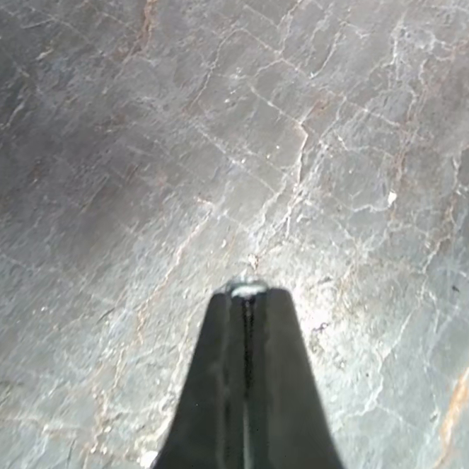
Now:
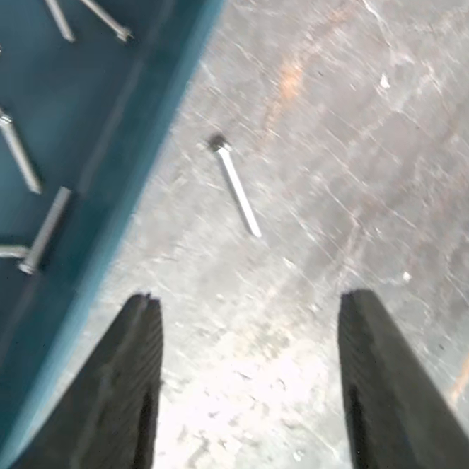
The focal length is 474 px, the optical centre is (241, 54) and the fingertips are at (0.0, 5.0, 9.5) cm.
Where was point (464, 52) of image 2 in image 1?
out of view
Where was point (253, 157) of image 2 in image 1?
[130, 60]
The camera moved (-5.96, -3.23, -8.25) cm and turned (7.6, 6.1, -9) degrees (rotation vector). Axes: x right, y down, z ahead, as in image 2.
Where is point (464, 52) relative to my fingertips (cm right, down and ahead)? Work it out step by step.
Same point in image 1: out of view, so can't triangulate
Estimated depth: about 27.7 cm
Right of the camera = (x - centre x) * depth / focal length = (464 - 241) * 27.7 / 474 = 13.0 cm
Down from the camera = (y - centre y) * depth / focal length = (52 - 54) * 27.7 / 474 = -0.1 cm
Offset = (right, down, depth) - fingertips = (13.0, -0.1, 27.7) - (0.0, 5.0, 9.5) = (13.0, -5.1, 18.2) cm
Is that point where the fingertips would close? no
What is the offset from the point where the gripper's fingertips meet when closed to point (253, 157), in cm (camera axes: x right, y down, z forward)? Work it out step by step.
Same point in image 1: (130, 60)
Lens distortion: small
With the camera's turn undone = (130, 60) rotated by (-7.6, -6.1, 9) degrees = (70, 102)
Disparity in x = 70 - 253 = -183 px
Pixels from centre = 70 - 241 = -171 px
Depth = (focal length * move right - pixels from centre * move ahead) / disparity = (474 * (-5.96) - (-171) * (-8.25)) / (-183) = (-2825.04 - 1410.75) / (-183) = -4235.79 / (-183) = 23.1 cm
Right of the camera: about 0.6 cm
Down from the camera: about 4.7 cm
Offset = (right, down, depth) - fingertips = (0.6, 4.7, 23.1) - (0.0, 5.0, 9.5) = (0.6, -0.3, 13.6) cm
Is that point where the fingertips would close? no
